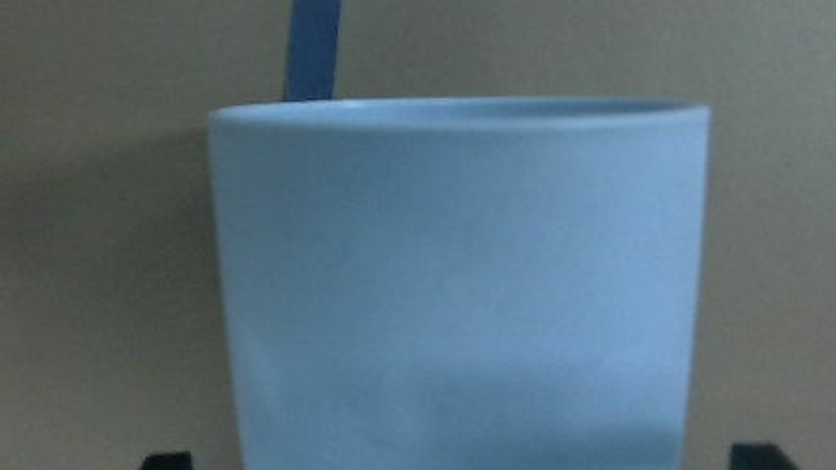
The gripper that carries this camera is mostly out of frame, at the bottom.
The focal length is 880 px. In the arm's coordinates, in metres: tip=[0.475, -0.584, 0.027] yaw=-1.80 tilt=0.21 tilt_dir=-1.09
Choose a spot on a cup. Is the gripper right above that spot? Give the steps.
Cup: at (459, 274)
Going straight down, the gripper lands at: (453, 464)
Gap right in the picture ≈ 0.001 m
Gap up in the picture ≈ 0.035 m
Picture right, in the arm's axes = (cos(yaw), sin(yaw)) = (cos(-1.80), sin(-1.80)) = (-0.227, -0.974)
Picture up, in the arm's axes = (-sin(yaw), cos(yaw)) = (0.974, -0.227)
Move = gap right × picture right + gap up × picture up = 0.001 × (-0.227, -0.974) + 0.035 × (0.974, -0.227) = (0.034, -0.009) m
New position = tip + move = (0.475, -0.584) + (0.034, -0.009) = (0.509, -0.593) m
Distance to move = √(0.034² + (-0.009)²) = 0.035 m
Lined up (within 0.02 m)? 0.035 ≥ 0.02, so no
